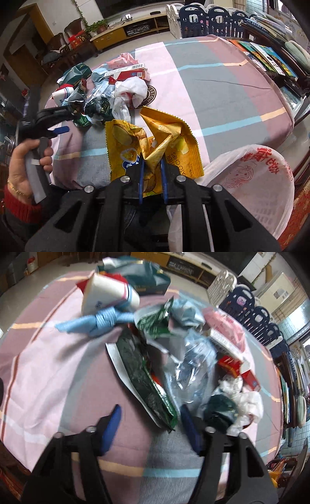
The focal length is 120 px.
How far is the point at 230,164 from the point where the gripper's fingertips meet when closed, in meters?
0.128

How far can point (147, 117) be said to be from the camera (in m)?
0.128

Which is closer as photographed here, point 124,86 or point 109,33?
point 124,86

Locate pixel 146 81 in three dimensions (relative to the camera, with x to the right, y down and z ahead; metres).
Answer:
(-0.019, -0.116, 0.297)

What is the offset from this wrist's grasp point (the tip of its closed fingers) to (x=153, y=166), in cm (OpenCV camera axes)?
(-0.1, 0.0, -2.7)

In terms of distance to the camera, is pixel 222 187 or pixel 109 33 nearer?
pixel 222 187

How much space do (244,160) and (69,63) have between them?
2.827 meters

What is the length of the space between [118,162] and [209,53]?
0.431 meters

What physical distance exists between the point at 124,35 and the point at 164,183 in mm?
2350

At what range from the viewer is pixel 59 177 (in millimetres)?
227

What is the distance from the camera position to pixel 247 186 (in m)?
0.212

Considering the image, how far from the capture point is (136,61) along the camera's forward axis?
0.328 metres

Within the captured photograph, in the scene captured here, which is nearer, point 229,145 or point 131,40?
point 229,145

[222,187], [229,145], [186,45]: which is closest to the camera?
[222,187]

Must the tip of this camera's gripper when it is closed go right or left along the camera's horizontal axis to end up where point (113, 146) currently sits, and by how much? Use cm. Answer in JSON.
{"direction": "left", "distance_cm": 4.3}

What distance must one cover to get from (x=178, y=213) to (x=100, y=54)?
2.531 metres

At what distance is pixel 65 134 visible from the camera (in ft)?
0.984

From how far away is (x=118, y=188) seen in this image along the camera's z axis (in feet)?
0.217

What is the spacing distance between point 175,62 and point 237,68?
0.663 ft

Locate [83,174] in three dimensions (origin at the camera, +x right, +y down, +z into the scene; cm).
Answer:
(-15.8, 11.1, 22.0)

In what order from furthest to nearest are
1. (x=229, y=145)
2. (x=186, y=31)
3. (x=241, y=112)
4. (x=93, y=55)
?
1. (x=93, y=55)
2. (x=186, y=31)
3. (x=241, y=112)
4. (x=229, y=145)

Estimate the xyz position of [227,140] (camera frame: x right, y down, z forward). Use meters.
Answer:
(0.136, 0.026, 0.189)

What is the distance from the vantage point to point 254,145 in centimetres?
15.6

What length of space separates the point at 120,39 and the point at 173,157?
7.714 feet

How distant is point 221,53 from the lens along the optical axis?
321mm

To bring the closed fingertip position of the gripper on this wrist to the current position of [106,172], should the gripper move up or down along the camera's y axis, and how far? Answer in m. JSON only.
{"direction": "down", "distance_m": 0.056}

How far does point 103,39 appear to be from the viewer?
1.616 meters
